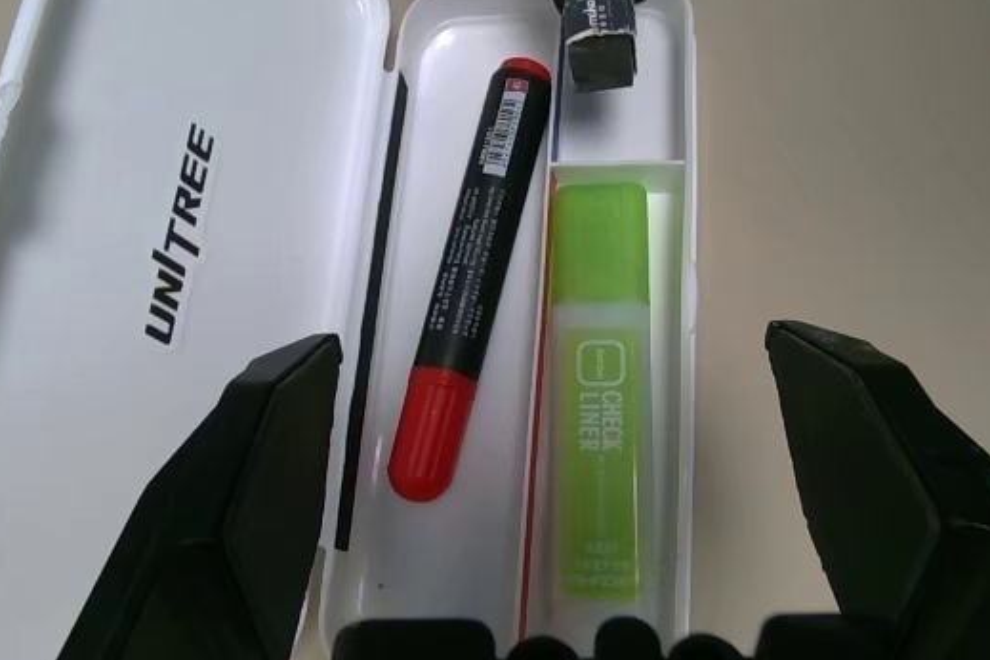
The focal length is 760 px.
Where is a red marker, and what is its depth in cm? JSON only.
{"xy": [500, 170], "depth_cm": 20.6}
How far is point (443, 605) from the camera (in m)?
0.182
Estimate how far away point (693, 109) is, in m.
0.213
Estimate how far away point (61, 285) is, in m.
0.153
